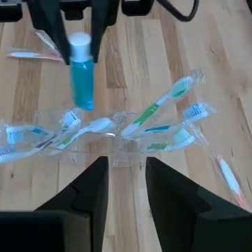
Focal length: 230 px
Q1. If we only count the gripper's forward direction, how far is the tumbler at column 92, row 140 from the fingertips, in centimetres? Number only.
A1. 27.0

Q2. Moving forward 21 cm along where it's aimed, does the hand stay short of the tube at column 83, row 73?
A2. No.

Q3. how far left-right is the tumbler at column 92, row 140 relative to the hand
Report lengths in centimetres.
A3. left by 3.4

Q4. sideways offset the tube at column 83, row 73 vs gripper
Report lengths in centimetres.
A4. left by 3.4

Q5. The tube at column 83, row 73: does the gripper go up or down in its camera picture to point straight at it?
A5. up

